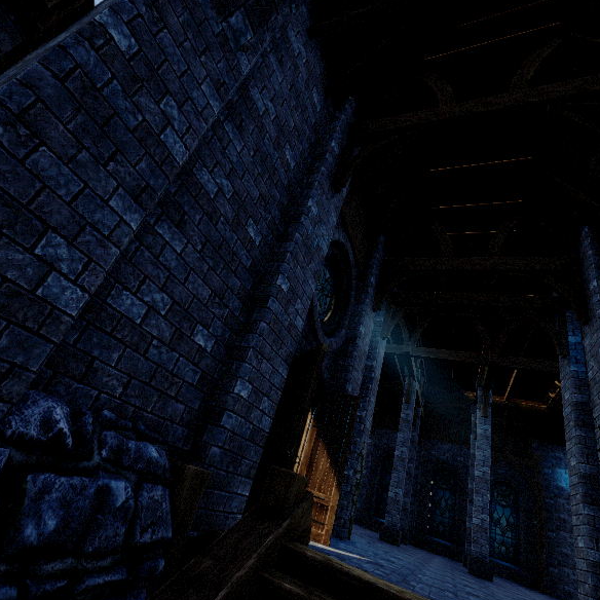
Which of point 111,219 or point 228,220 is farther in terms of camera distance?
point 228,220

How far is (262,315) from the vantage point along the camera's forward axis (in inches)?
161

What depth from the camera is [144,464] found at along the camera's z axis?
2.50m

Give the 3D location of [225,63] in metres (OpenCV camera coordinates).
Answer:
(-0.72, -2.26, 3.19)

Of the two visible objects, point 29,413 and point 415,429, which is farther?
point 415,429

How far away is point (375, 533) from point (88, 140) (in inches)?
774

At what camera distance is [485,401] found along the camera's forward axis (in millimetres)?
13879

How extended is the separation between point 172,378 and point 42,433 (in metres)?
1.23

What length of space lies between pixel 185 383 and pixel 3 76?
2.71m

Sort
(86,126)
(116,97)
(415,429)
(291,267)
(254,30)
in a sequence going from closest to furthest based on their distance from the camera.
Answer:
(86,126) < (116,97) < (254,30) < (291,267) < (415,429)

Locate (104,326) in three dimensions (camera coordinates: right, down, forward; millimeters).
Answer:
(-1512, 205, 2487)

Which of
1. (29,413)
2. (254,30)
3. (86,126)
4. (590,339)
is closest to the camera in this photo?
(29,413)

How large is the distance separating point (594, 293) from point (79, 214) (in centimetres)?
859

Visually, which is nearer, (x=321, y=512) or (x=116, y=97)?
(x=116, y=97)

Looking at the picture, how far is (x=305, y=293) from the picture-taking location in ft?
16.5

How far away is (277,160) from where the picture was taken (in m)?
4.69

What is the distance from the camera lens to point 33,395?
79.3 inches

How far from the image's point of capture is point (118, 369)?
2.61 m

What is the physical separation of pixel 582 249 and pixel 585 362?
261 centimetres

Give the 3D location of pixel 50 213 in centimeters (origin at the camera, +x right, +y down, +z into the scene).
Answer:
(-145, -50, 188)

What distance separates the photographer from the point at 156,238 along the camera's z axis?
2894mm

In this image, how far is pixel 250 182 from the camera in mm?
4115

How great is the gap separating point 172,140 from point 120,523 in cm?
283
